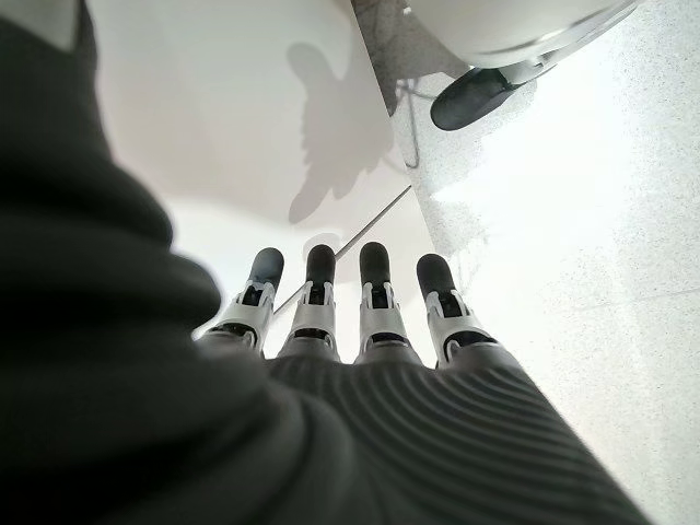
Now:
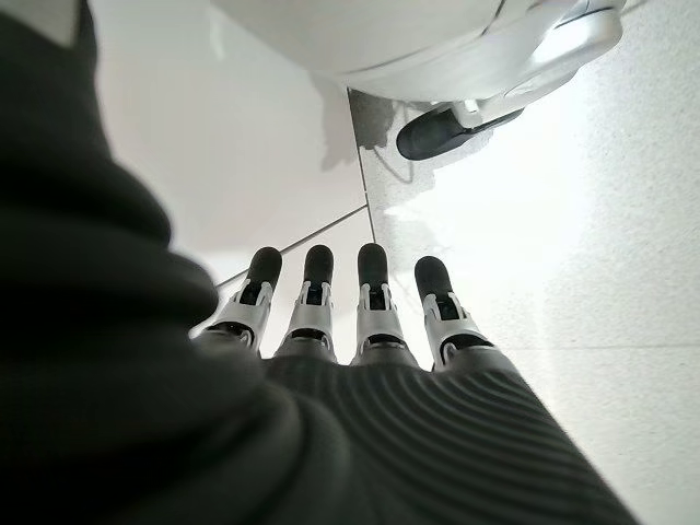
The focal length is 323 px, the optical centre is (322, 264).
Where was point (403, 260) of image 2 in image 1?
[454, 235]
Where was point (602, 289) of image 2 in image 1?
[680, 229]
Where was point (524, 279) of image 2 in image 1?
[591, 232]
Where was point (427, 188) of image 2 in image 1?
[471, 158]
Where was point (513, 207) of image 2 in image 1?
[568, 158]
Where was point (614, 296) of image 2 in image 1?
[694, 235]
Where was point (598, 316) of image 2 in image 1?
[680, 259]
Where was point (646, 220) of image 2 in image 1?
out of view
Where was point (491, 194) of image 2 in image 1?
[542, 148]
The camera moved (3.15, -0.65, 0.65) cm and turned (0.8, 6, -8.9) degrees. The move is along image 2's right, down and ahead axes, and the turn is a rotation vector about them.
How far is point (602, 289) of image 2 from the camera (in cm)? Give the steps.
In image 1: (680, 229)
Lens distortion: too large to triangulate
Depth by eye ≈ 48.7 cm
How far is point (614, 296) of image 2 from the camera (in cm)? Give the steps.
In image 1: (694, 235)
Lens distortion: too large to triangulate
Depth by eye ≈ 48.2 cm
